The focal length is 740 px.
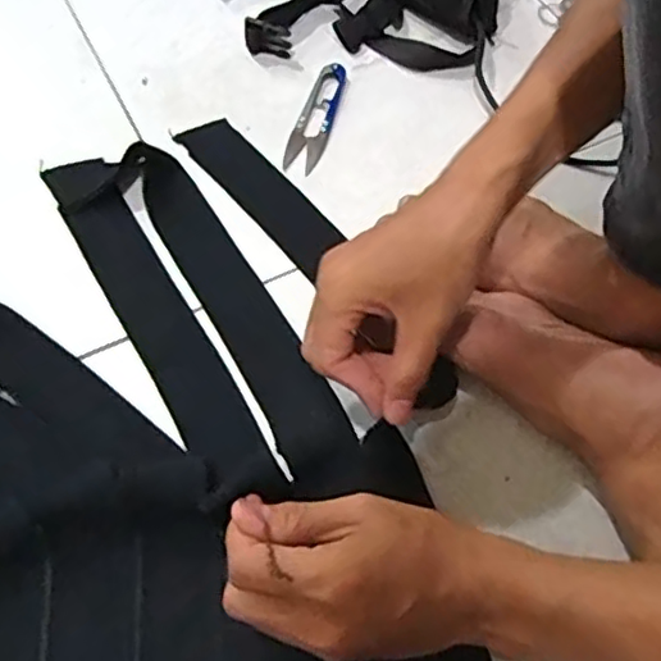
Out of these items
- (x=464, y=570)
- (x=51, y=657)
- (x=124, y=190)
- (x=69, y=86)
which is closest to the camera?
(x=464, y=570)

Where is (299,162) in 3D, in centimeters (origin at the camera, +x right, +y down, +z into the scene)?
(-2.3, -13.1, 57.1)

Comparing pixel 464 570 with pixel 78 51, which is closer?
pixel 464 570

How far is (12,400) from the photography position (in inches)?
18.69

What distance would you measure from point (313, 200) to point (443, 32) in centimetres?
22.2

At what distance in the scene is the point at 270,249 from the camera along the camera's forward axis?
53.2cm

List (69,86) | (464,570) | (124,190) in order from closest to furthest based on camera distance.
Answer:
(464,570)
(124,190)
(69,86)

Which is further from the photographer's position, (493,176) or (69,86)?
(69,86)

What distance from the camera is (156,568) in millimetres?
408

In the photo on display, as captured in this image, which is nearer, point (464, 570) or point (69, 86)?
point (464, 570)

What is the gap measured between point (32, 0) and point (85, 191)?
0.25 m

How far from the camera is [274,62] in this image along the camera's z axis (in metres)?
0.63

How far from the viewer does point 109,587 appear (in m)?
0.41

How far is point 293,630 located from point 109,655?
0.341ft

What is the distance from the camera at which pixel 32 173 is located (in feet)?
1.84

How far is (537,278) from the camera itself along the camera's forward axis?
1.498 ft

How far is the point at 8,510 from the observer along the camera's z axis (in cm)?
42.7

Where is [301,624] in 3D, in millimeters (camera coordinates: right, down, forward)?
(-11, 132, 351)

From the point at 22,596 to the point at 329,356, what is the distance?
0.20m

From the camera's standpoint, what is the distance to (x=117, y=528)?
41.4 centimetres

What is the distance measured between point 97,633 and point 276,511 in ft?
0.37

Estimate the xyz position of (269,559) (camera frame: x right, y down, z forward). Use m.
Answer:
(-0.026, 0.102, 0.349)

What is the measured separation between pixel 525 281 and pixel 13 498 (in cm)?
31.9
